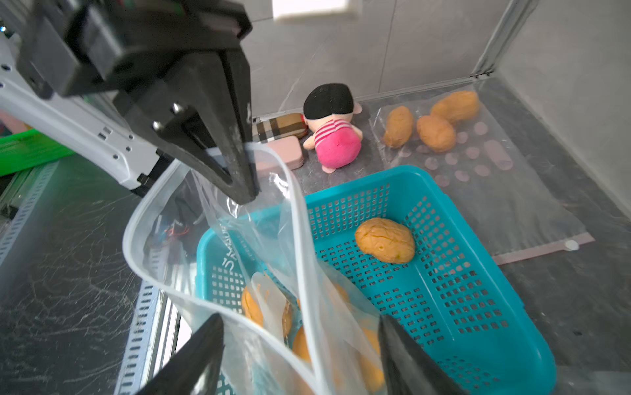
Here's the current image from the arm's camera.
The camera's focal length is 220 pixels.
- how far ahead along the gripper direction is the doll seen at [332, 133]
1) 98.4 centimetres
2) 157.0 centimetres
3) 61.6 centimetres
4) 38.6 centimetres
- 4)
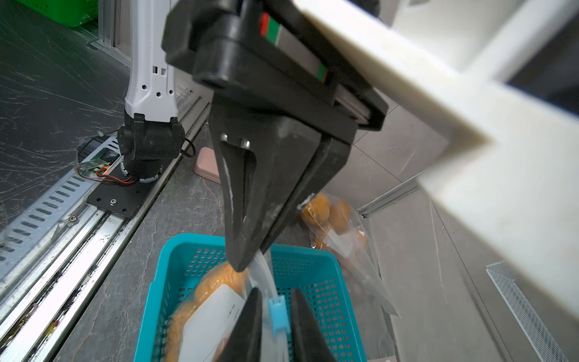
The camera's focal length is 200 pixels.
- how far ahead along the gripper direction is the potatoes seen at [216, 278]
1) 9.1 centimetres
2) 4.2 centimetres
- 1)
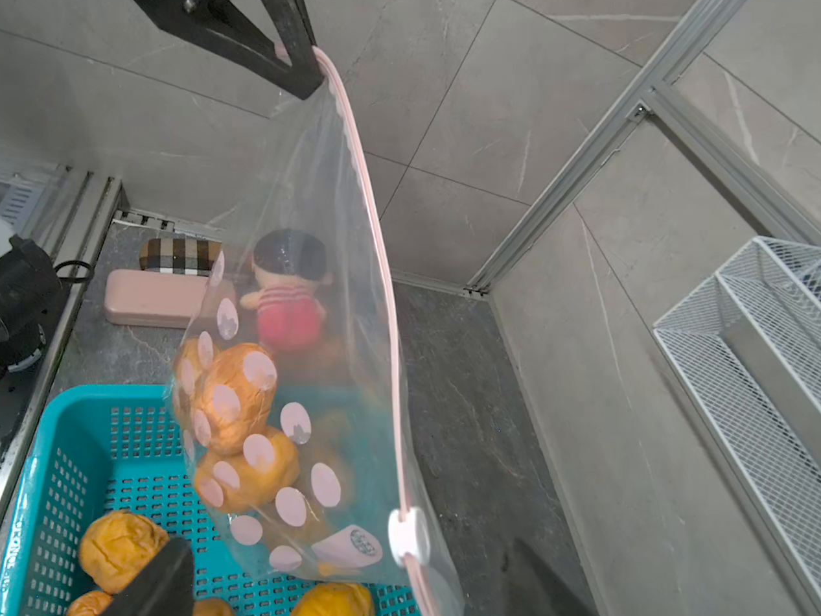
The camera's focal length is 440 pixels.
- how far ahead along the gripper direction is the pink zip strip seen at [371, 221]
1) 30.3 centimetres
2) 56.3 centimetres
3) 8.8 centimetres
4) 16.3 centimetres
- 3)
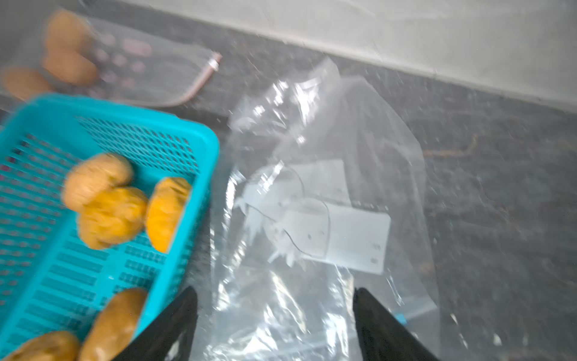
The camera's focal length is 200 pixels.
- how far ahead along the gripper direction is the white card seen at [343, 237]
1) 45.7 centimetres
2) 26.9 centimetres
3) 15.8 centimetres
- 3)
